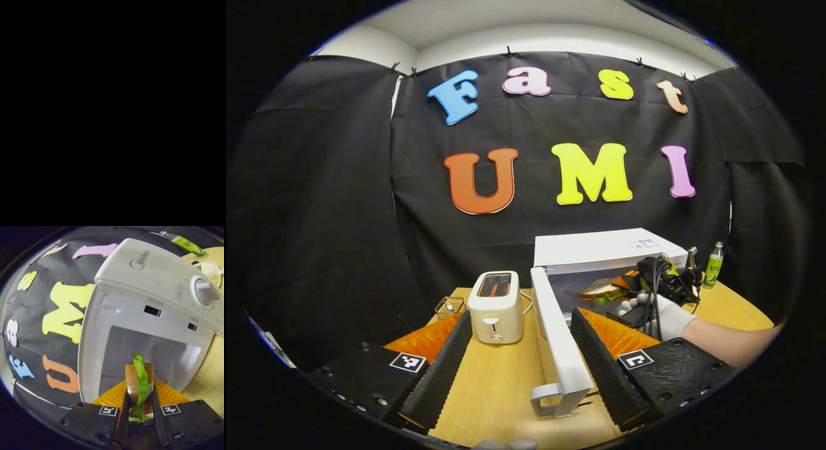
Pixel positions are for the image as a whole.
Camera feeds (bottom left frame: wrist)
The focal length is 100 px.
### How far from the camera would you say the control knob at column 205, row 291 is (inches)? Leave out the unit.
2.6

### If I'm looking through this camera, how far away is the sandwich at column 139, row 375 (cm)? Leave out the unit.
10.2

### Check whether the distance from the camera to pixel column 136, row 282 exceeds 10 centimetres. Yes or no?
No.

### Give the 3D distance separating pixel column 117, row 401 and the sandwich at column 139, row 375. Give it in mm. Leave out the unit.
42

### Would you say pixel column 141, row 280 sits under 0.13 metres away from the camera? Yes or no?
Yes.

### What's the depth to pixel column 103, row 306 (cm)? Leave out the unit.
10.7

